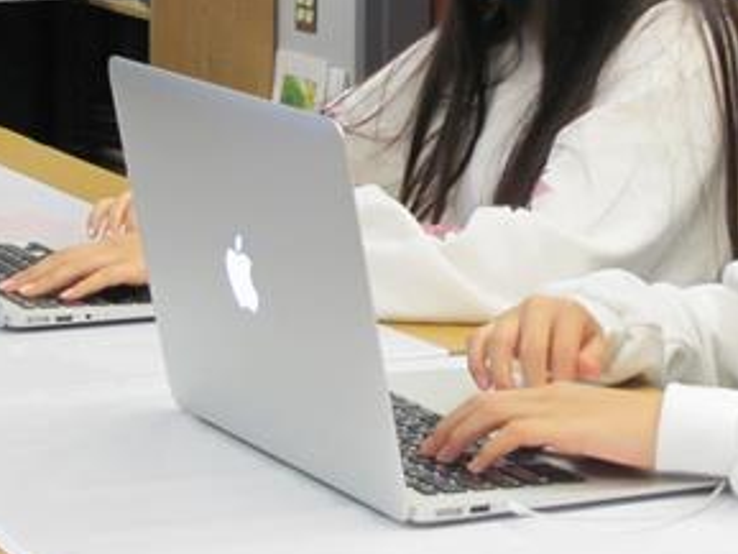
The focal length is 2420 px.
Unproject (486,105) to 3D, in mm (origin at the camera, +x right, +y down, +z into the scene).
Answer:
(117, -170, 2399)

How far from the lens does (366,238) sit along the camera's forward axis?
6.84 ft

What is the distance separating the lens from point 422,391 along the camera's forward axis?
70.1 inches

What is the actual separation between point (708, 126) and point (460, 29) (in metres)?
0.33

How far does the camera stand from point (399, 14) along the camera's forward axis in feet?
17.6

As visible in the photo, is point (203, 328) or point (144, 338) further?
point (144, 338)

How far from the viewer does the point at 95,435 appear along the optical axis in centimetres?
170

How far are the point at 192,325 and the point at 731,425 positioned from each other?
393 mm

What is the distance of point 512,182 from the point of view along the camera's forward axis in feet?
7.42

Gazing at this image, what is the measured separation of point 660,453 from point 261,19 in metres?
4.22

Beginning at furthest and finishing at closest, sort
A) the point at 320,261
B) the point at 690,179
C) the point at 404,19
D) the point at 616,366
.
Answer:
the point at 404,19, the point at 690,179, the point at 616,366, the point at 320,261

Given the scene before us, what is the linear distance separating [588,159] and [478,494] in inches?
26.6

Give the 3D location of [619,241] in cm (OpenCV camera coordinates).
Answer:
(22, -3, 209)

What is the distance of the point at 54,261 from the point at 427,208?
0.48 meters

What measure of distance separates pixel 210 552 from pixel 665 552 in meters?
0.27

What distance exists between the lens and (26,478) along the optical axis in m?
1.61

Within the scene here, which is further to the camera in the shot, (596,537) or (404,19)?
(404,19)

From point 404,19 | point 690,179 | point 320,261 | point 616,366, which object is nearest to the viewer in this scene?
point 320,261

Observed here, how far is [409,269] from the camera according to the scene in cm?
206

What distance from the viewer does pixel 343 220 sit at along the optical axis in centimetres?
142

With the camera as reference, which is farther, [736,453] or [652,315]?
[652,315]

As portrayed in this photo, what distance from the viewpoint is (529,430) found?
154 centimetres

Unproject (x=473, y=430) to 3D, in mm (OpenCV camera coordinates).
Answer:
(67, 99, 1559)
